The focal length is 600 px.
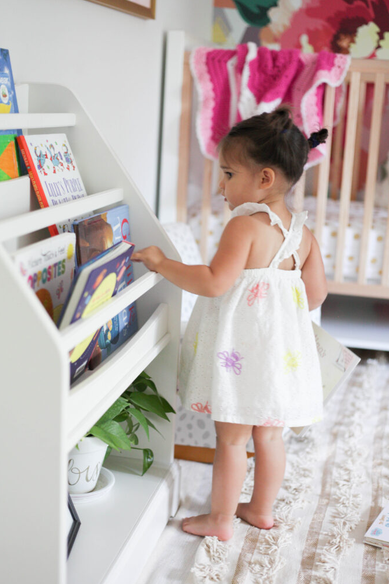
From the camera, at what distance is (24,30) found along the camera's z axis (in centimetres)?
117

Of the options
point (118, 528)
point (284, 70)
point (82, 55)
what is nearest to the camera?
point (118, 528)

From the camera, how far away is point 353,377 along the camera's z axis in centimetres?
233

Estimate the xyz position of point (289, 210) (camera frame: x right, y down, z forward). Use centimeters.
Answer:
(21, -18, 136)

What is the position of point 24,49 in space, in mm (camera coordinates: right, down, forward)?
(-334, -476, 1187)

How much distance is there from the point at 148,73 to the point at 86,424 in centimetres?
151

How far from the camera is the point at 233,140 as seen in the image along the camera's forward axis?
1.28m

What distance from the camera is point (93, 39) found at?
151 centimetres

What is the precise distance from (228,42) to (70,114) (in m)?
2.17

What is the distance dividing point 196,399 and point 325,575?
43 centimetres

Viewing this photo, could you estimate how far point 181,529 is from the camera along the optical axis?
53.8 inches

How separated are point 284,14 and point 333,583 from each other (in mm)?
2713

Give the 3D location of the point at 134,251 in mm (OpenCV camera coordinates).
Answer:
(-126, -84, 1262)

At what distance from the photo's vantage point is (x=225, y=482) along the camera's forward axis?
52.3 inches

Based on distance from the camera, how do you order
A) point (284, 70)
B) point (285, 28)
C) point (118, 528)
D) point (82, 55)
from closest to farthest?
point (118, 528)
point (82, 55)
point (284, 70)
point (285, 28)

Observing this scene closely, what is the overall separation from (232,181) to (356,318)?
1659 mm

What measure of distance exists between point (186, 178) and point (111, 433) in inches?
52.8

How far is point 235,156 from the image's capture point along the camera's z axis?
128 cm

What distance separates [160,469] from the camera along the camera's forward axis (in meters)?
1.37

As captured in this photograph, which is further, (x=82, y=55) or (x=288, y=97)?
(x=288, y=97)

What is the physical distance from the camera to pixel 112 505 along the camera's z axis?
1233mm

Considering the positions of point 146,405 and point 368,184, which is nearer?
point 146,405

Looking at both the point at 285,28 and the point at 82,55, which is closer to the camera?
the point at 82,55
